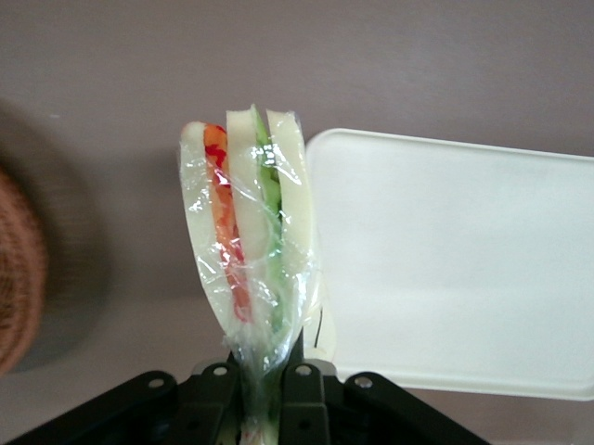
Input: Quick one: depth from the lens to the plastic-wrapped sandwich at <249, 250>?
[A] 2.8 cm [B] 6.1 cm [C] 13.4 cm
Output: [C]
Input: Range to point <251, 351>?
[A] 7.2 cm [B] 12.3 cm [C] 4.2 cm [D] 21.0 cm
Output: [B]
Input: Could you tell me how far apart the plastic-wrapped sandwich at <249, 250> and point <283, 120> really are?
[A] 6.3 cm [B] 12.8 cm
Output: [A]
